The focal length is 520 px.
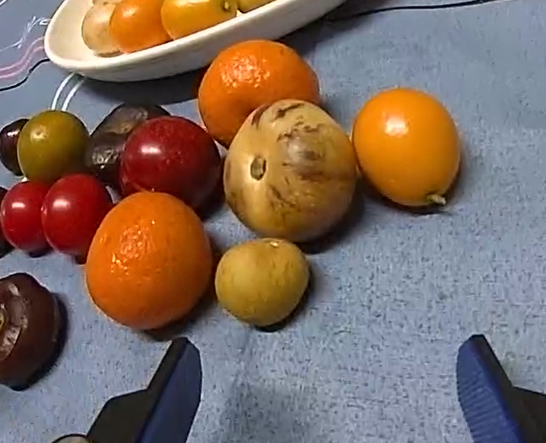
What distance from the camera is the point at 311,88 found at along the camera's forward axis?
0.184m

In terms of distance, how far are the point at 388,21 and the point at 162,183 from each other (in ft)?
0.444

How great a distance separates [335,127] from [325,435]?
0.090 meters

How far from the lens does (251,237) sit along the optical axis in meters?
0.182

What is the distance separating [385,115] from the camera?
0.153 m

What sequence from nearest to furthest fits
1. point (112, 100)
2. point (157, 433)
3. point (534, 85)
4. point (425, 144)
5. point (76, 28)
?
point (157, 433), point (425, 144), point (534, 85), point (112, 100), point (76, 28)

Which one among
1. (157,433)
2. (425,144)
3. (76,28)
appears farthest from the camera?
(76,28)

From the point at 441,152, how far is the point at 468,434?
81 mm

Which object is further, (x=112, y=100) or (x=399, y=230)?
(x=112, y=100)

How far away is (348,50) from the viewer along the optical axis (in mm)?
229

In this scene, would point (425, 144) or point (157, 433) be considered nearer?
point (157, 433)

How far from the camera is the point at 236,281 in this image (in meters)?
0.145

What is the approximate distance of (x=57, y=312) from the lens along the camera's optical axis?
0.186 metres

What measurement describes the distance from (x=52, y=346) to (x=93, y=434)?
10.9 cm

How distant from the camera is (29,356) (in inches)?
6.70

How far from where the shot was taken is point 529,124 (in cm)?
16.6

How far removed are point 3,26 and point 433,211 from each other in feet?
1.745

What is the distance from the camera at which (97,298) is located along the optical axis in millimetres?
160

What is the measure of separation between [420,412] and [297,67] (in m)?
0.123

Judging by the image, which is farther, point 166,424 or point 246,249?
point 246,249

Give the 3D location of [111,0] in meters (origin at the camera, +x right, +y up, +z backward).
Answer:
(-0.105, 0.138, -0.297)

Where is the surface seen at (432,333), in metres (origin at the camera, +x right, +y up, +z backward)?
(0.044, -0.031, -0.137)

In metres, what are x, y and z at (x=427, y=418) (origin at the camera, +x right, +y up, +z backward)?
(0.039, -0.051, -0.122)
